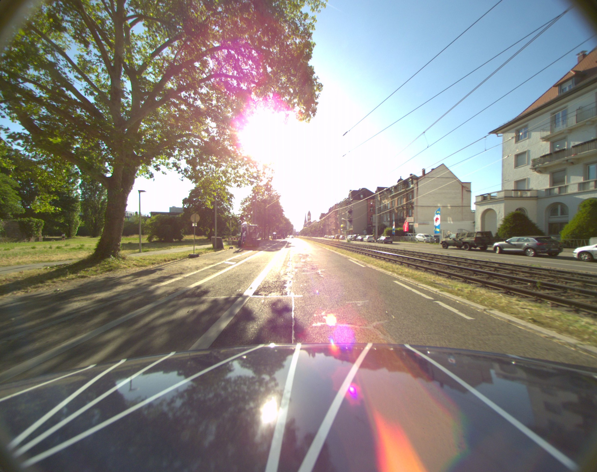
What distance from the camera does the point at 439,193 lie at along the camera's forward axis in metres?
49.7

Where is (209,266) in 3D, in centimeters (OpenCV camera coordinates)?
(-485, 151, 1128)

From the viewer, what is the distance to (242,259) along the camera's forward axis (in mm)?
15054

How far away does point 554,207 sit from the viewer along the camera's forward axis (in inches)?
921

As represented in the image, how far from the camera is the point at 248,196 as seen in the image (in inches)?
2079

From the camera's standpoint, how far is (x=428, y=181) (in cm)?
4954

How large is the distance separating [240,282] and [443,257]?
13419 millimetres

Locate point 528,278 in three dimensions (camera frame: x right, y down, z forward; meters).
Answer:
(8.29, 1.45, 7.57)

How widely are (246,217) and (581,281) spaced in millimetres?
52056

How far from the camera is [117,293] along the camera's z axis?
607 centimetres

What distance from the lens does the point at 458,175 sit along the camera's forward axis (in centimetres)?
4991

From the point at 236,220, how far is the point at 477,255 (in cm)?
4677

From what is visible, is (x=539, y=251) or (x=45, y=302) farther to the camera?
(x=539, y=251)

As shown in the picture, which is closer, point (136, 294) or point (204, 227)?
point (136, 294)

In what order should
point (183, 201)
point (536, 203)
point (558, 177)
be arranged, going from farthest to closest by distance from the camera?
point (183, 201) > point (536, 203) > point (558, 177)

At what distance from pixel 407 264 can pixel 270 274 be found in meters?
6.73

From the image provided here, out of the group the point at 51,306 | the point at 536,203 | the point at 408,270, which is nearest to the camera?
the point at 51,306

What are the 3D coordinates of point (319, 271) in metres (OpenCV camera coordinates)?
(0.86, 1.48, 9.28)

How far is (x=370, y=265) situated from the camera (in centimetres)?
1036

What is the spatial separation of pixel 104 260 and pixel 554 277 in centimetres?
1784

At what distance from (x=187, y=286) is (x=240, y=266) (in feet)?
14.8

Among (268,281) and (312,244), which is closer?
(268,281)

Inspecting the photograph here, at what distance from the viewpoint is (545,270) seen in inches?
341
